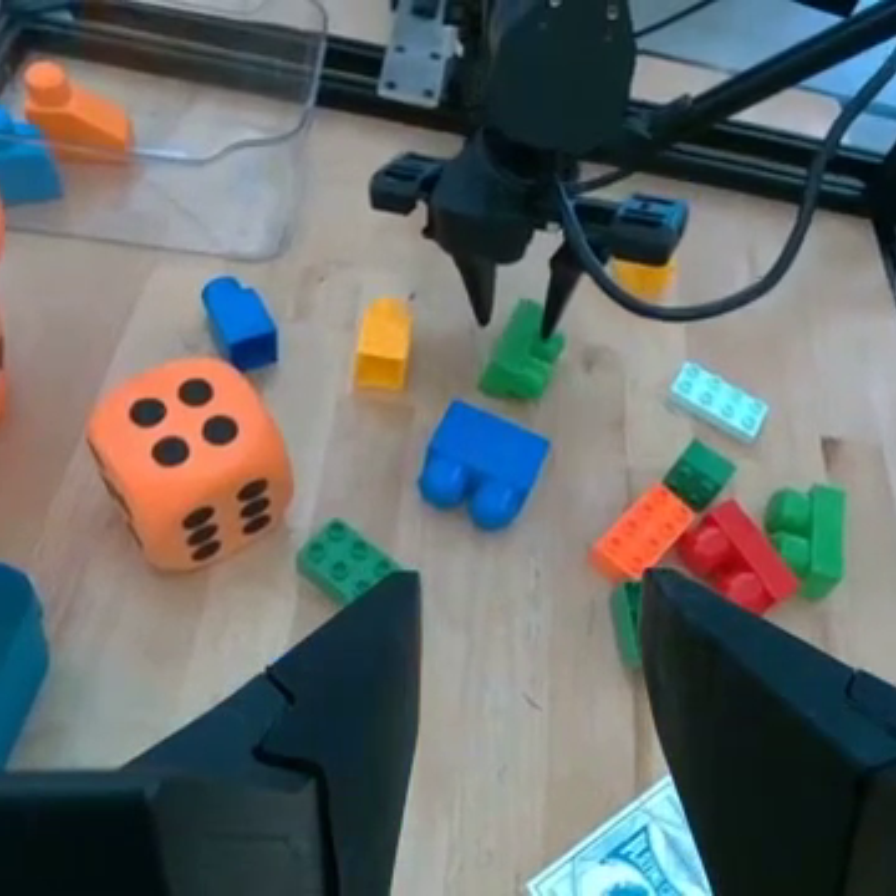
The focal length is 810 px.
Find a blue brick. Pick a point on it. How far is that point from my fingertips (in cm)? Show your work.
Where the fingertips would meet: pixel (524, 597), depth ≈ 11.0 cm
Blue brick: pixel (484, 449), depth ≈ 46.4 cm
Forward = object depth − fingertip depth = 46.4 − 11.0 = 35.4 cm
Right of the fingertips ≈ 1.0 cm
Down from the fingertips ≈ -2.3 cm
Total distance = √(forward² + right² + down²) = √(35.4² + 1.0² + (-2.3)²) = 35.5 cm
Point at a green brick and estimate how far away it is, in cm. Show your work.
Location: (339, 561)
Opposite edges: (322, 591), (365, 539)
Size in the image = √((365 − 322)² + (591 − 539)²) = 67 px
True size ≈ 3.5 cm
Depth = focal length × true size ÷ size in the image = 810 × 3.5 ÷ 67 = 42.3 cm
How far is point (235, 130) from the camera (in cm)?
62.8
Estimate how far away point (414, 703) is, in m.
0.094
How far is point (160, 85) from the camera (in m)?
0.642
